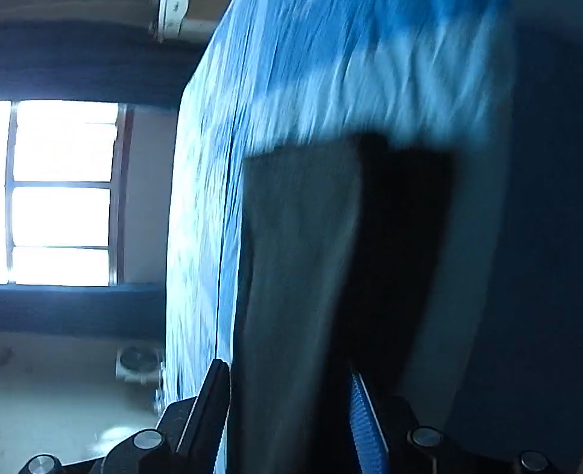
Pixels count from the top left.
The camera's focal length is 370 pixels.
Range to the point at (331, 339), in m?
0.13 metres.
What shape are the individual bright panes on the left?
They look roughly rectangular.
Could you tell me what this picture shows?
A dark, folded-looking piece of material lies on a blue and pale surface, with dark gripper parts along the bottom edge and a bright window off to the left.
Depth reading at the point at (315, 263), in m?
0.16 metres.
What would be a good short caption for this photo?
Dark cloth in a blue-lit room
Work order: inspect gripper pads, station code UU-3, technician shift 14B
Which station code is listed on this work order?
The station code listed is UU-3.
